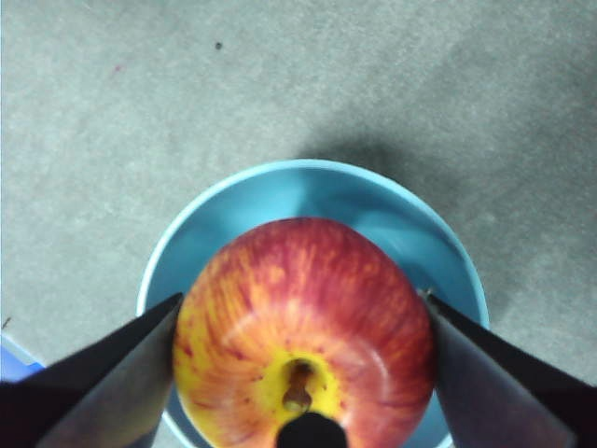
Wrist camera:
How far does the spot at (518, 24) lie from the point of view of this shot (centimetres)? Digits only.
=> 17.9
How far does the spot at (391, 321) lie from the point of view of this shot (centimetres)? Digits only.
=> 10.0
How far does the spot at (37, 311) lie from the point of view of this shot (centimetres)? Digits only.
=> 21.8
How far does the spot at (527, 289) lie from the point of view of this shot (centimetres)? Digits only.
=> 19.0
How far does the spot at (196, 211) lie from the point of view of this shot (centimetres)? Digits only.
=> 14.5
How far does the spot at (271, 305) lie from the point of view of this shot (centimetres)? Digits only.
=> 9.7
